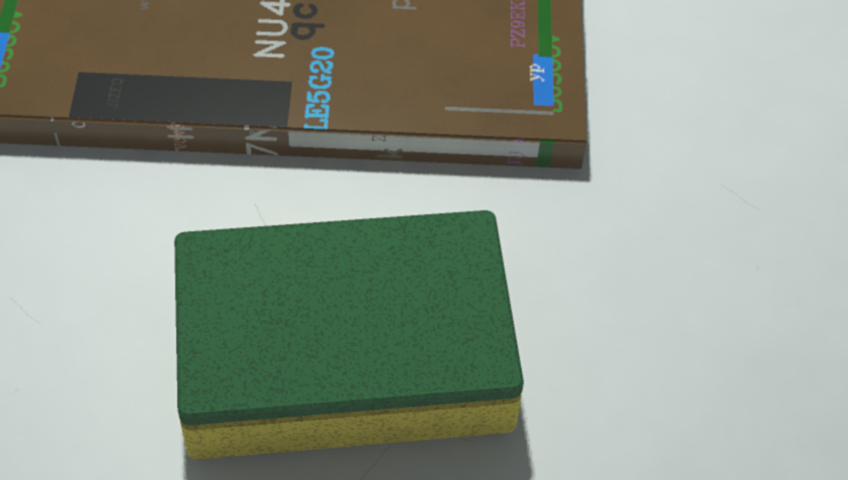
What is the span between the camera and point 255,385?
40.2 centimetres

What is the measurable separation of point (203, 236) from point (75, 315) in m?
0.050

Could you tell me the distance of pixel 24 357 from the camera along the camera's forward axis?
437 millimetres

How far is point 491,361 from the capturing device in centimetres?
40.9

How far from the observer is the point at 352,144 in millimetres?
476

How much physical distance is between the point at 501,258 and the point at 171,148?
0.122 meters

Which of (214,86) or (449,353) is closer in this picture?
(449,353)

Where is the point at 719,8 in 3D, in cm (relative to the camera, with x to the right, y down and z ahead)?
(10.5, -8.2, 52.6)

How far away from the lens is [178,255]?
0.426 m

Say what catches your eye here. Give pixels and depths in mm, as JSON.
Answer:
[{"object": "sponge", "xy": [344, 334], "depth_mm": 412}]

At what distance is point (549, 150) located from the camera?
47.5 cm

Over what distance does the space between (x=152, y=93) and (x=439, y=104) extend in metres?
0.093

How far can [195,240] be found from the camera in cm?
42.9

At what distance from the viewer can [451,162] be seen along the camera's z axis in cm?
48.2

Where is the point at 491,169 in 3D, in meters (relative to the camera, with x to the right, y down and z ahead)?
(0.022, -0.023, 0.482)

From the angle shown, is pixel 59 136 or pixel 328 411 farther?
pixel 59 136

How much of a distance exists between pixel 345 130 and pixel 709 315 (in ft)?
0.421

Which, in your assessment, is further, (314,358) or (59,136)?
(59,136)
